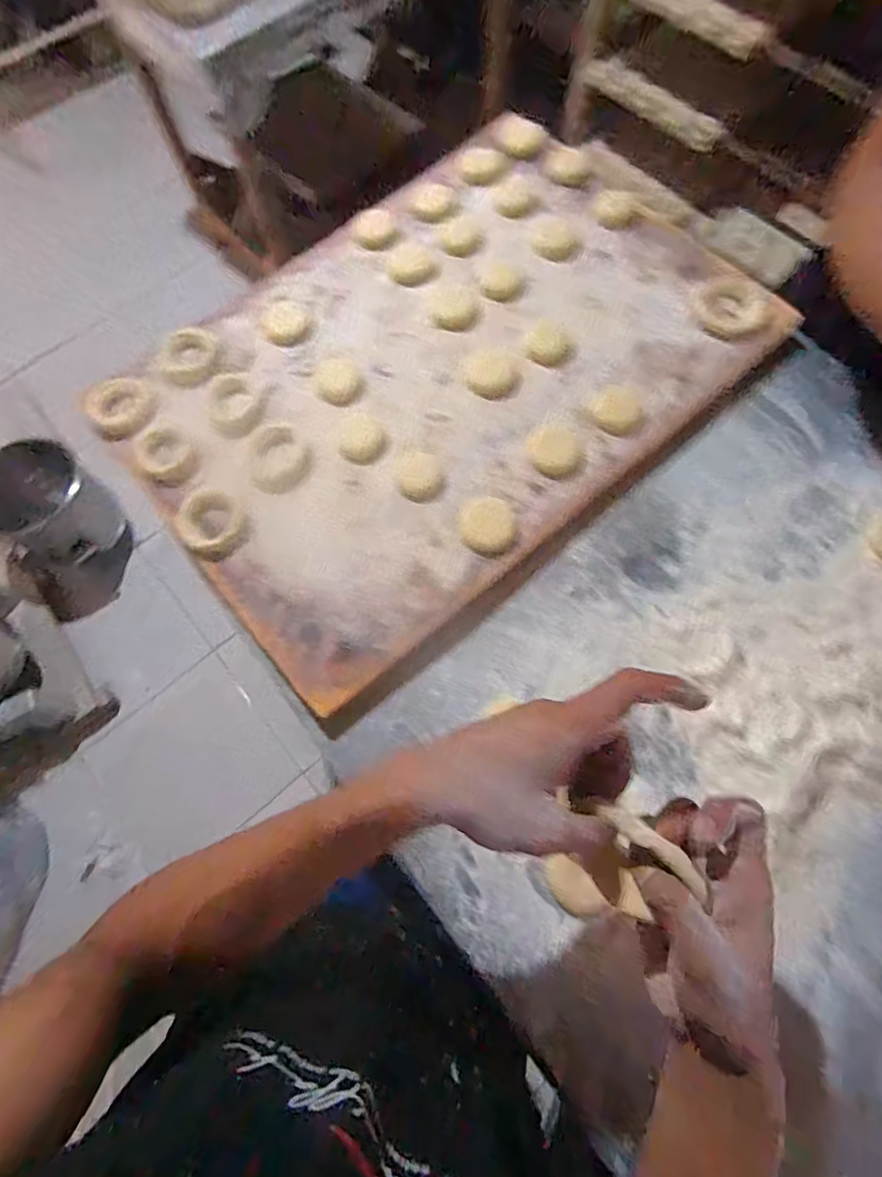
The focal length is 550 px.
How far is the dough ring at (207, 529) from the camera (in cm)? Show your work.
Edge pixels: (175, 525), (247, 525)
Actual size ≈ 6.7 cm
Apparent size = 247 − 175 = 72 px
Depth = focal length × actual size ÷ apparent size = 550 × 6.7 ÷ 72 = 51.2 cm
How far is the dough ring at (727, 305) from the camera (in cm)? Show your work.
Edge pixels: (692, 309), (770, 309)
Actual size ≈ 7.9 cm
Apparent size = 770 − 692 = 78 px
Depth = focal length × actual size ÷ apparent size = 550 × 7.9 ÷ 78 = 55.7 cm
